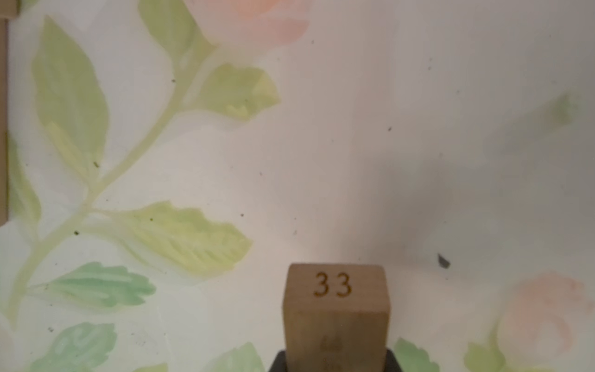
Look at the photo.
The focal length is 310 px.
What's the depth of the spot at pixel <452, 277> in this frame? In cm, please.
12.1 cm.

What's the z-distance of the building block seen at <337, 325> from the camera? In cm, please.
8.5 cm.

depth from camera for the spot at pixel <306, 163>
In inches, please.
4.5 in.

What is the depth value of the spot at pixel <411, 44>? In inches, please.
3.8 in.

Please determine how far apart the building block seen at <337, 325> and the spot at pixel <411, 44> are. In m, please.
0.083 m.

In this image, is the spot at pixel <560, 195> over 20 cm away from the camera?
No.

